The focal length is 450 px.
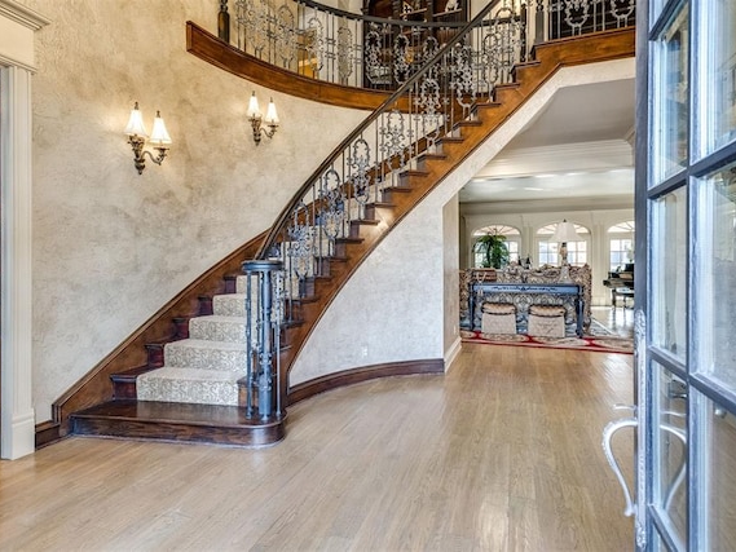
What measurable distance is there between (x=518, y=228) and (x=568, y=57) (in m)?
9.17

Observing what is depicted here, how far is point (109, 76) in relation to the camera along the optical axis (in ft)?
10.9

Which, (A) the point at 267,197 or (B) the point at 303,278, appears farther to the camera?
(A) the point at 267,197

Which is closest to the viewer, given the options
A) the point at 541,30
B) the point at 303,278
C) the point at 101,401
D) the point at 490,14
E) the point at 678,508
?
the point at 678,508

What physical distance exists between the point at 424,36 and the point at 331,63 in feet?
6.50

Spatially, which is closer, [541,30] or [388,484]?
[388,484]

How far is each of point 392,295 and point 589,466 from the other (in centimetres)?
244

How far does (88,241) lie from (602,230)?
499 inches

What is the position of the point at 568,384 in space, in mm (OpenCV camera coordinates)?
(1927, 1044, 4354)

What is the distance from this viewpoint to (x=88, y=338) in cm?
325

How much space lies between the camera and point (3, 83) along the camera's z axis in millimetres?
2673

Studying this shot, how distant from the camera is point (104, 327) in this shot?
133 inches

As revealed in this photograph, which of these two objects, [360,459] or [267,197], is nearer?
[360,459]

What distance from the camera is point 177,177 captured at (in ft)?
13.2

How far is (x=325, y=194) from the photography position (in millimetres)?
4722

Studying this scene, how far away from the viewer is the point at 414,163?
550 centimetres

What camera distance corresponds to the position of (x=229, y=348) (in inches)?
143

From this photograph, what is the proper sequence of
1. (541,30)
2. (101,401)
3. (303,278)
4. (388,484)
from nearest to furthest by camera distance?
(388,484), (101,401), (303,278), (541,30)

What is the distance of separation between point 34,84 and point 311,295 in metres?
2.35

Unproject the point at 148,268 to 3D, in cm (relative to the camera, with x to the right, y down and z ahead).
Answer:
(-184, -6, 378)

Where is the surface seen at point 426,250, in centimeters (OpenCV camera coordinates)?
(59, -26, 463)

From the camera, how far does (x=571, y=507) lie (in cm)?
214

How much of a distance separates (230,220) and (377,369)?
2.13 metres
